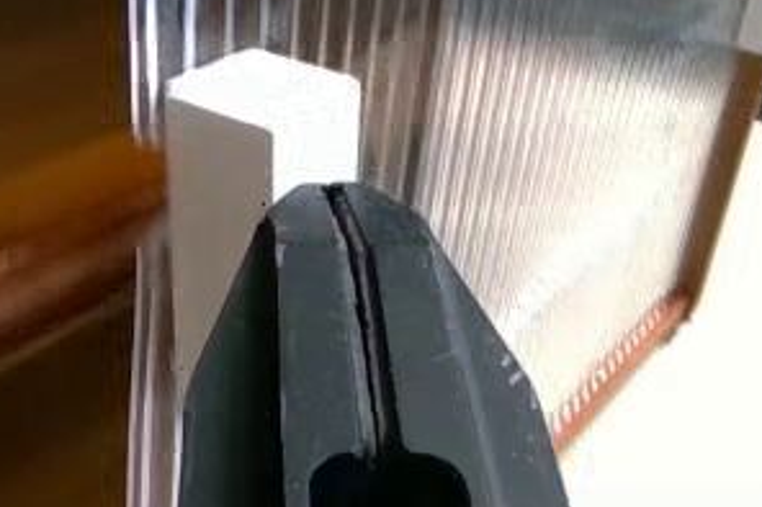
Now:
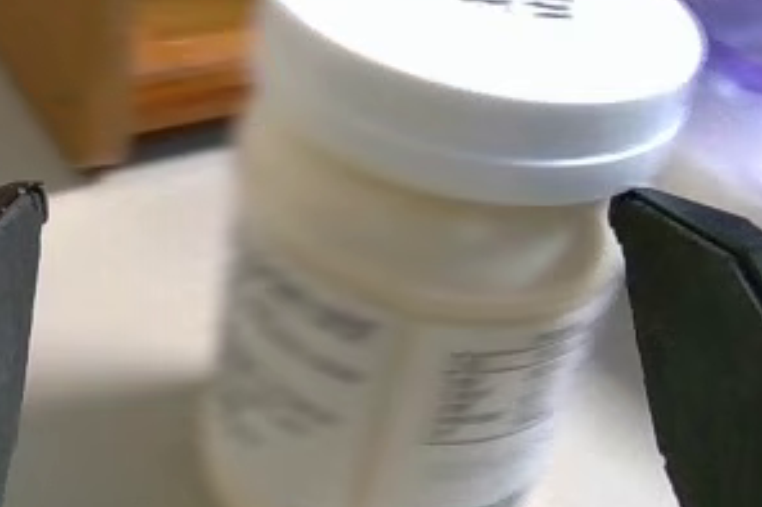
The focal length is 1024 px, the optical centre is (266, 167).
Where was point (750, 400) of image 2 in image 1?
on the gripper
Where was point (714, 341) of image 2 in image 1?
on the gripper
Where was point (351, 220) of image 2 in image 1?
out of view
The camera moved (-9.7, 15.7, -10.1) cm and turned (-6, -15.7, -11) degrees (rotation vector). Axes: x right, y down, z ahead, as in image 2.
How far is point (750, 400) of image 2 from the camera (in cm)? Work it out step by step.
In image 1: it moves with the camera, so can't triangulate
Depth by eye ≈ 8.3 cm
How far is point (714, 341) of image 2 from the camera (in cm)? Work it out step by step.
In image 1: it moves with the camera, so can't triangulate
Depth by eye ≈ 9.0 cm
